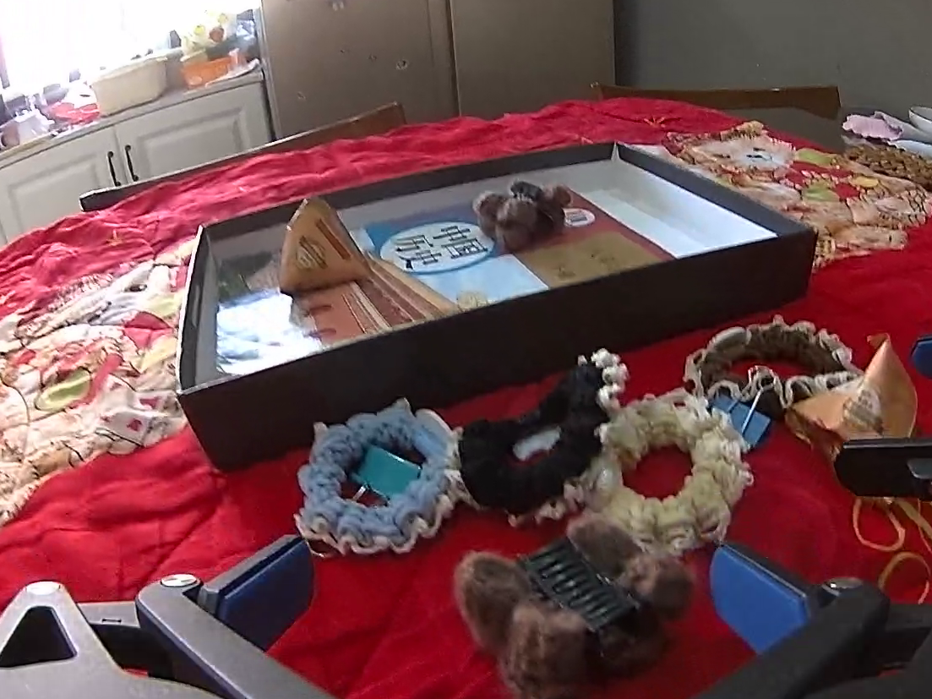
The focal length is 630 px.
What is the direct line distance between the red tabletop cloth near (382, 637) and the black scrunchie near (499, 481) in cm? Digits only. 6.3
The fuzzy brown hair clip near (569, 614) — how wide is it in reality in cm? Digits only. 5.3
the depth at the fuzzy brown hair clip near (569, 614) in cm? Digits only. 14.7
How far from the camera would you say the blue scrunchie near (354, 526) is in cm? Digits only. 19.7
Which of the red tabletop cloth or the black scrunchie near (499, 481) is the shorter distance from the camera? red tabletop cloth
